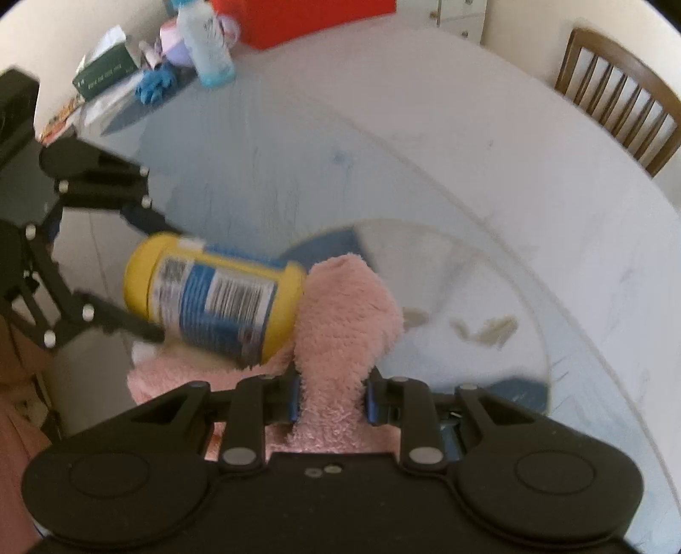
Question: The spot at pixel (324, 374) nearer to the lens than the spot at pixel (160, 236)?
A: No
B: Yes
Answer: B

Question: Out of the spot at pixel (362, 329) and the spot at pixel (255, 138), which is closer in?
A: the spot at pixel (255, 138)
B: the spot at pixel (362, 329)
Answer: B

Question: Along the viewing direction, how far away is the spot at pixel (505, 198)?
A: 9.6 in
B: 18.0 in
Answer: A

